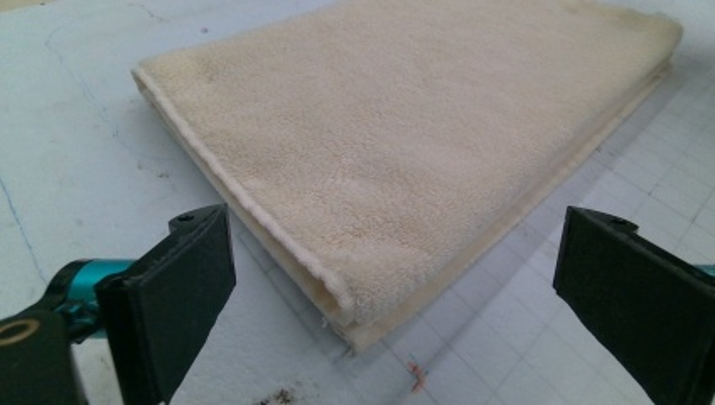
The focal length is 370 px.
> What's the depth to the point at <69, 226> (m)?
~0.162 m
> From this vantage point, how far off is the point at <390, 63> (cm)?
~22.4 cm
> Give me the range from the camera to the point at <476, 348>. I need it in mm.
~147 mm
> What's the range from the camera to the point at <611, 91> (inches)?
~8.8 in
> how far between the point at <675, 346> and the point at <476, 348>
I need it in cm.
~8.9 cm
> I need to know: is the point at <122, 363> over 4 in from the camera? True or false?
false
